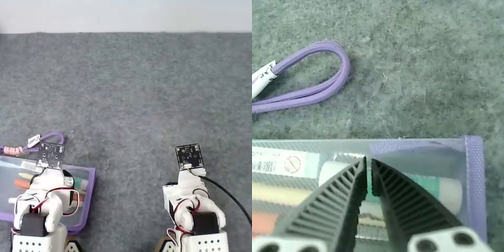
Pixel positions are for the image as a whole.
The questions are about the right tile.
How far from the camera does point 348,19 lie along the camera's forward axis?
0.192 m

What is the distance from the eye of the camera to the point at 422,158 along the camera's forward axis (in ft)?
0.499

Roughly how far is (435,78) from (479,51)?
4.0cm

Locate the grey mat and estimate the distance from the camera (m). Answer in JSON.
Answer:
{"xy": [455, 63], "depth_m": 0.174}

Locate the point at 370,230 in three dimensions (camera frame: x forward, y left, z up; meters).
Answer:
(0.142, 0.004, -0.062)

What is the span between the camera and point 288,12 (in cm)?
19.8

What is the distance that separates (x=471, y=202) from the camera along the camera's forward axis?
0.431 ft

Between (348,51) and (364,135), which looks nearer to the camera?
(364,135)

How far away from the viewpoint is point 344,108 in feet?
0.558

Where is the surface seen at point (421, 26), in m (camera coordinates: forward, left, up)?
(0.186, -0.034, 0.078)

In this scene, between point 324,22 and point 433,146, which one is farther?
point 324,22

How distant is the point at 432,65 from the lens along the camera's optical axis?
6.89 inches

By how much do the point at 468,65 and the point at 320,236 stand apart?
5.94 inches

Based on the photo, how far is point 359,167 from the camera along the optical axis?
0.119 metres

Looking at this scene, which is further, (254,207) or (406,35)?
(406,35)

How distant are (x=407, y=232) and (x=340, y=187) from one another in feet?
0.116

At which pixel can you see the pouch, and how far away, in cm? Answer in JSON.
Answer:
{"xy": [474, 178], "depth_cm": 13.0}

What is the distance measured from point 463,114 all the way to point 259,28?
0.569 ft

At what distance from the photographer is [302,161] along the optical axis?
15.6 cm
